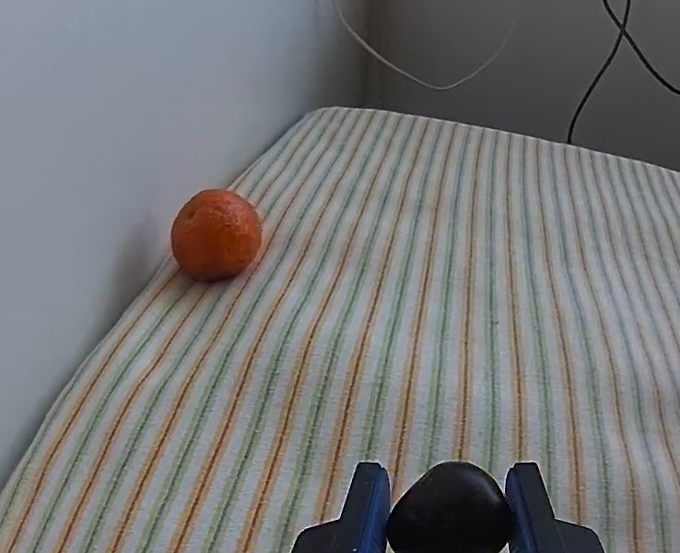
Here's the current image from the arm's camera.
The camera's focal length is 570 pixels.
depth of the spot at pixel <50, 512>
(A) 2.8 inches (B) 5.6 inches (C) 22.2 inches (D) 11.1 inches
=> B
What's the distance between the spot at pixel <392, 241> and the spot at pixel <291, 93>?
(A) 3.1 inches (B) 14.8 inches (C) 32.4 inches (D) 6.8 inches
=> D
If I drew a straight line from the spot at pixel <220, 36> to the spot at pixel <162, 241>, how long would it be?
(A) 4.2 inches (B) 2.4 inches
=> A
